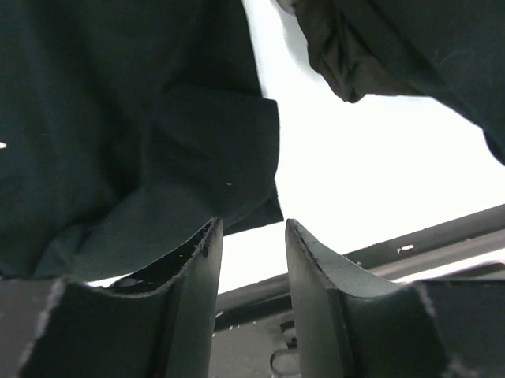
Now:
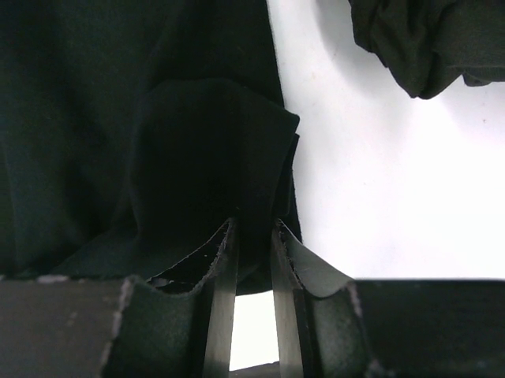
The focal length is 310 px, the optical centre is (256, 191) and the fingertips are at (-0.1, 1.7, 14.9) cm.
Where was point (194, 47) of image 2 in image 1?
[198, 59]
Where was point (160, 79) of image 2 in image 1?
[173, 83]
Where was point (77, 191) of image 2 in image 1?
[111, 166]
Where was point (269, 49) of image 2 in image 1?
[252, 60]
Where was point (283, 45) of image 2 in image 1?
[259, 49]
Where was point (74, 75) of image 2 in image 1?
[104, 78]
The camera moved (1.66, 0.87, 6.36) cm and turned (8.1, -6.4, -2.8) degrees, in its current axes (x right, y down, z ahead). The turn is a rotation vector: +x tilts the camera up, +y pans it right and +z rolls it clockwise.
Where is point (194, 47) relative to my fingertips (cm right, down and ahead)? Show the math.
In image 1: (198, 59)
Lens distortion: small
Corrected for the turn = (198, 59) rotated by (-8.1, 6.4, 2.8) degrees = (240, 108)
Shift in y = 108 - 47 = 61 px
Pixels from centre = 108 - 191 = -83 px
Depth = (focal length × move down - pixels from centre × move ahead) / shift = (310 × 0.87 - (-83) × 6.36) / 61 = (269.7 - (-527.88)) / 61 = 797.58 / 61 = 13.1 cm
Right of the camera = (x - centre x) × depth / focal length = (194 - 256) × 13.1 / 310 = -2.6 cm
Down from the camera = (y - centre y) × depth / focal length = (47 - 191) × 13.1 / 310 = -6.1 cm
From the fingertips = (right, down, depth) - fingertips = (-2.6, -6.1, 13.1) - (-0.1, 1.7, 14.9) = (-2.5, -7.8, -1.8) cm
Is that point where the fingertips would close? no
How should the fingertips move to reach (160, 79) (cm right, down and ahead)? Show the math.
In image 1: (173, 83)
Lens distortion: small
Corrected for the turn = (173, 83) rotated by (-8.1, 6.4, 2.8) degrees = (216, 129)
Shift in x = 216 - 160 = 56 px
Pixels from centre = 216 - 256 = -40 px
Depth = (focal length × move right - pixels from centre × move ahead) / shift = (310 × 1.66 - (-40) × 6.36) / 56 = (514.6 - (-254.4)) / 56 = 769 / 56 = 13.7 cm
Right of the camera = (x - centre x) × depth / focal length = (160 - 256) × 13.7 / 310 = -4.2 cm
Down from the camera = (y - centre y) × depth / focal length = (79 - 191) × 13.7 / 310 = -4.9 cm
From the fingertips = (right, down, depth) - fingertips = (-4.2, -4.9, 13.7) - (-0.1, 1.7, 14.9) = (-4.1, -6.6, -1.2) cm
Is that point where the fingertips would close? no
